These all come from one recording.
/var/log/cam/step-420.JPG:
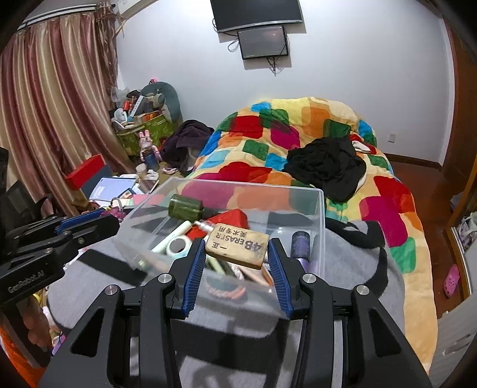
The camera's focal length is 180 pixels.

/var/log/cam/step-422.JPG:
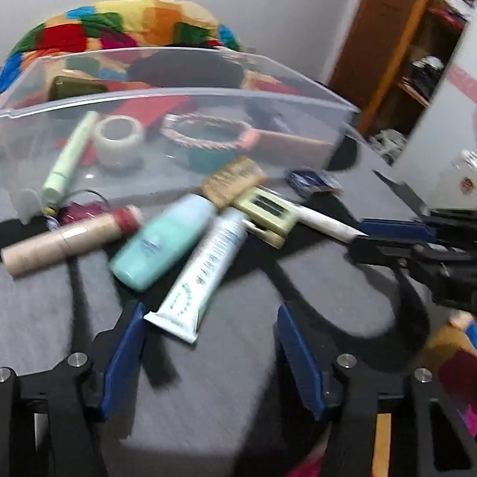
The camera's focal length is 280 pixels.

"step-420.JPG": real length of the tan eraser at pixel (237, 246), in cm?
Around 3.9 centimetres, longest side.
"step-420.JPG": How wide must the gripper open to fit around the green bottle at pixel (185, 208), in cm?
4.1 centimetres, roughly.
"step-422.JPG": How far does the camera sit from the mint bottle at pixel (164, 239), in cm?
Its depth is about 14.2 centimetres.
